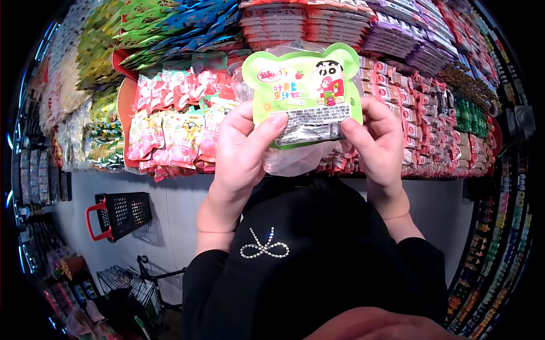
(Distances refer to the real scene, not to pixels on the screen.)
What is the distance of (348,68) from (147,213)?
6.370 feet

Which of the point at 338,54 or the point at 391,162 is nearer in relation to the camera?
the point at 338,54

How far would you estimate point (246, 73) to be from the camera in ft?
0.421

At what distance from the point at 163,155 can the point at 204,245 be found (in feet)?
0.719

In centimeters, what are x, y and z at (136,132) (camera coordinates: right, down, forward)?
(-33.9, -10.3, 32.2)

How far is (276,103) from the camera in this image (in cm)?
13.6

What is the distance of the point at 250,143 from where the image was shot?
0.454 feet

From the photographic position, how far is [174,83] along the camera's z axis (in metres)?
0.294

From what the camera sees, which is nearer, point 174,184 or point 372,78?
point 372,78

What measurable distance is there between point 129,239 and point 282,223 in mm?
2488

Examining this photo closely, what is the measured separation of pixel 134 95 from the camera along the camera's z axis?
296 millimetres

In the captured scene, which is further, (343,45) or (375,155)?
(375,155)

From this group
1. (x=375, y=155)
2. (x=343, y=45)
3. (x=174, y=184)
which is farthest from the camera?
(x=174, y=184)

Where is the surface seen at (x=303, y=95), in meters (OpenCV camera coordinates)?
(0.024, -0.063, 0.127)

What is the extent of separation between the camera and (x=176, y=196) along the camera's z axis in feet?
4.812

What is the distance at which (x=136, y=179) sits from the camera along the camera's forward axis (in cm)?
149.8

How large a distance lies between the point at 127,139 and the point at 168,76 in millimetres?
185

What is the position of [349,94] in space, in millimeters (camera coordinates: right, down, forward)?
(64, -68, 126)

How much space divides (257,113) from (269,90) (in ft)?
0.082

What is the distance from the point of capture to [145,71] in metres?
0.285

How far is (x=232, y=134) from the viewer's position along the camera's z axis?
6.02 inches

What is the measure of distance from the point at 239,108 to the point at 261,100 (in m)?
0.023

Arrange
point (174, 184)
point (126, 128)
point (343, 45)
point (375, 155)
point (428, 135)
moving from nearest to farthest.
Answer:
point (343, 45)
point (375, 155)
point (428, 135)
point (126, 128)
point (174, 184)
